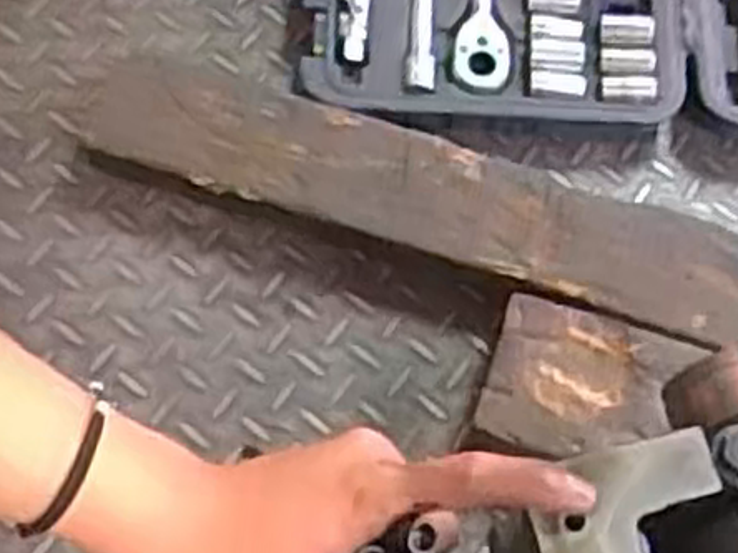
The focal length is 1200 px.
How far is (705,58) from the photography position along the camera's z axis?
88.3 centimetres

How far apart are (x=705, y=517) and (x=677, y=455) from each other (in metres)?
0.03

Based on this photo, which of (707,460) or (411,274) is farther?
(411,274)

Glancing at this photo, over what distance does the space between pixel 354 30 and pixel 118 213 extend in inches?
8.54

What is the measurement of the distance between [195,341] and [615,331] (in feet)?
0.92

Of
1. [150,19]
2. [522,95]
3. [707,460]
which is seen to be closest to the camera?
[707,460]

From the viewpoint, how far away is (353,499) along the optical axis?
0.46 m

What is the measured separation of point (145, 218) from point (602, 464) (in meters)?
0.50

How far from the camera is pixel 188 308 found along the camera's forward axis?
83.5cm

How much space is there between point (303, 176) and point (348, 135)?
0.158 ft

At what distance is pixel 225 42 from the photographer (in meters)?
0.94

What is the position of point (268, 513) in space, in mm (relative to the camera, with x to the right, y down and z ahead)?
(-38, 91, 465)

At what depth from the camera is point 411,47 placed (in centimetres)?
87.6

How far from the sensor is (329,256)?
2.741 ft

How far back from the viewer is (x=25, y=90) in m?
0.90

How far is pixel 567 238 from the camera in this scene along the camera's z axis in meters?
0.81

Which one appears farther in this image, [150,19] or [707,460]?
[150,19]

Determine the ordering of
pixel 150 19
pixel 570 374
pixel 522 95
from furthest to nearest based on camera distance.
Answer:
pixel 150 19, pixel 522 95, pixel 570 374

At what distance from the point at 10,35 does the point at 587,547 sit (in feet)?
2.18

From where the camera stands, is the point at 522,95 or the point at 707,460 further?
the point at 522,95

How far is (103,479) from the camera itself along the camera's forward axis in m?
0.46

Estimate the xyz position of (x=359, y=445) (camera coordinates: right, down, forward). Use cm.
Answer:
(-0.3, 6.7, 47.9)

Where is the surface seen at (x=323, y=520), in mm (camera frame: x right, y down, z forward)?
(-17, 93, 461)
